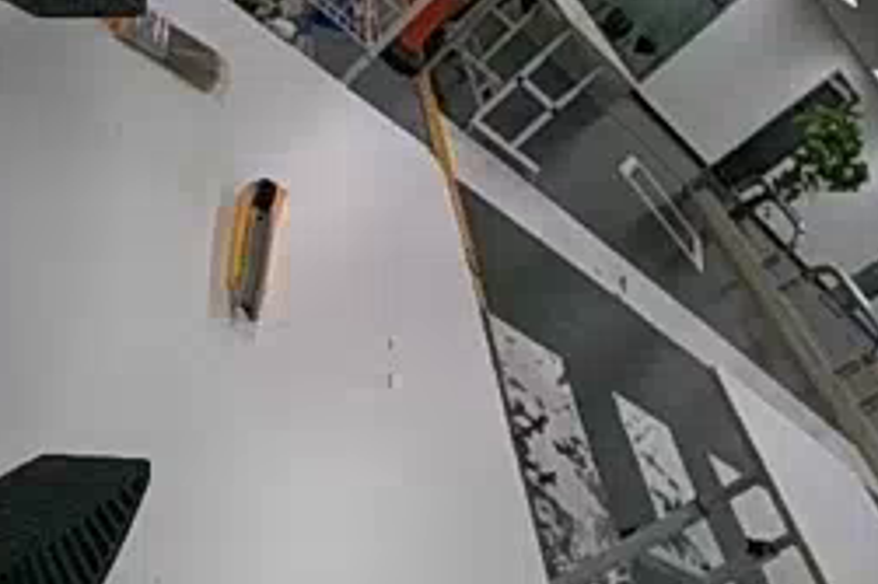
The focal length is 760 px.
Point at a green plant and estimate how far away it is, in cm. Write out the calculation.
Position in the image: (830, 169)
Endpoints: (813, 110), (823, 190)
Span in pixels = sqrt((823 - 813)**2 + (190 - 110)**2) = 81 px
True span ~ 74.0 cm
Depth = focal length * true span / span in pixels = 760 * 74.0 / 81 = 694.3 cm
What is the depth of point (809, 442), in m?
1.467
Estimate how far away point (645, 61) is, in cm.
697.8
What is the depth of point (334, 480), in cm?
46.0
